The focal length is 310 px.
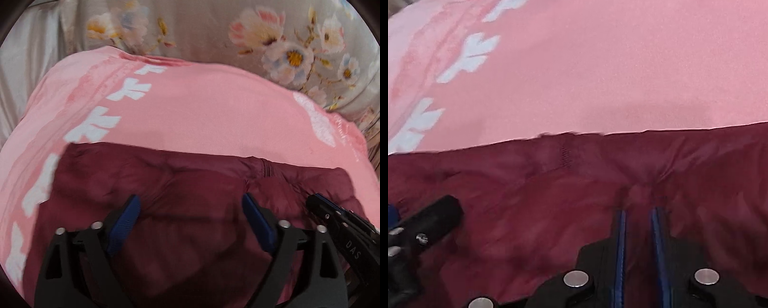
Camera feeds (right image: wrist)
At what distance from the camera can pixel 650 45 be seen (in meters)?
0.27

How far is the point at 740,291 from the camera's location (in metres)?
0.06

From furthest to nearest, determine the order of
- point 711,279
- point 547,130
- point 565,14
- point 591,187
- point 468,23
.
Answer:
1. point 468,23
2. point 565,14
3. point 547,130
4. point 591,187
5. point 711,279

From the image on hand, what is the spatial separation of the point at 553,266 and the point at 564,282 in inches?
2.00

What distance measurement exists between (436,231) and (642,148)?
0.383 feet

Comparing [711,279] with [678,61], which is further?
[678,61]

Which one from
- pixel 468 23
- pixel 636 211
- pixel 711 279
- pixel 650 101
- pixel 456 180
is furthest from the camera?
pixel 468 23

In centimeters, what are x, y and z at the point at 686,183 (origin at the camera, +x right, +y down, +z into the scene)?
(4.6, 1.3, 12.5)

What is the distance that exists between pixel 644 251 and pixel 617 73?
0.621 feet

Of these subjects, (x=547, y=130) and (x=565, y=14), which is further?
(x=565, y=14)

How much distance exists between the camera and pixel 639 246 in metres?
0.11

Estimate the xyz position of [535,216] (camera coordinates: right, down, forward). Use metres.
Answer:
(-0.021, 0.030, 0.146)

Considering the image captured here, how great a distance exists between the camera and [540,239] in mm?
134

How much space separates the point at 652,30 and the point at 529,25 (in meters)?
0.21

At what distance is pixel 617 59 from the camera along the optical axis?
10.91 inches

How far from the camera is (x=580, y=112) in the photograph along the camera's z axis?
254 mm

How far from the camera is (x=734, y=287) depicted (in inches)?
2.55

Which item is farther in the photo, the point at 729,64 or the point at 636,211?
the point at 729,64

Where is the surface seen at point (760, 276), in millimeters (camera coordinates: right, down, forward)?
(59, 42, 84)

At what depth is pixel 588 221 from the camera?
13.1 cm

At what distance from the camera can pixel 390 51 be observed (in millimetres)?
521

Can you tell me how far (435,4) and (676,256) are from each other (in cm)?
68.9

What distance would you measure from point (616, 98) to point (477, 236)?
0.15 meters
